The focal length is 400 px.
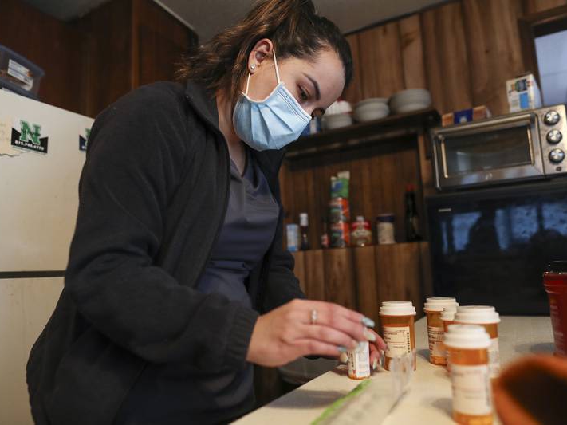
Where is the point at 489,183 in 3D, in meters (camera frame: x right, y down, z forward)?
(0.89, -0.12, 1.75)

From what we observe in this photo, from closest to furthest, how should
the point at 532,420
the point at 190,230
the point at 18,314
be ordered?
the point at 532,420 → the point at 190,230 → the point at 18,314

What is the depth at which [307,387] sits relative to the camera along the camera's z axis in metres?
0.72

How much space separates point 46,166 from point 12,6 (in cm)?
118

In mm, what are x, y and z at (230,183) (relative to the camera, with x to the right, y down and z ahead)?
(-106, -58, 811)

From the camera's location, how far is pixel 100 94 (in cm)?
236

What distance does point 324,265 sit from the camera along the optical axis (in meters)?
2.18

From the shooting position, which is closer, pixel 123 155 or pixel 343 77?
pixel 123 155

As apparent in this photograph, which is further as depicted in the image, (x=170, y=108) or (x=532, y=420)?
(x=170, y=108)

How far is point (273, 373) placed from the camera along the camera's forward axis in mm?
2187

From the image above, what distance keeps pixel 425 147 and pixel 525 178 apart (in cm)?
62

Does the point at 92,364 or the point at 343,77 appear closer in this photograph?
the point at 92,364

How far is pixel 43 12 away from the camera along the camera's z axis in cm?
233

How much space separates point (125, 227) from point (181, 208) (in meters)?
0.14

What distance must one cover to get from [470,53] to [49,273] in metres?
2.33

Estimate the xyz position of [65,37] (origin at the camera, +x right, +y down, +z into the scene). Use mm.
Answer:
(-1295, -1043, 2388)

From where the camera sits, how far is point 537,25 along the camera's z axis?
212cm

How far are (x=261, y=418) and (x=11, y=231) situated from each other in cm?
127

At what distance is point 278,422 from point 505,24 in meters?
2.38

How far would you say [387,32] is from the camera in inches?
98.1

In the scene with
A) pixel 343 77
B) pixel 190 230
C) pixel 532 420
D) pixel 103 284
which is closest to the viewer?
pixel 532 420

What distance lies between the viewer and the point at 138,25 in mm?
2320

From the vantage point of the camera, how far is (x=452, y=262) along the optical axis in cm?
168
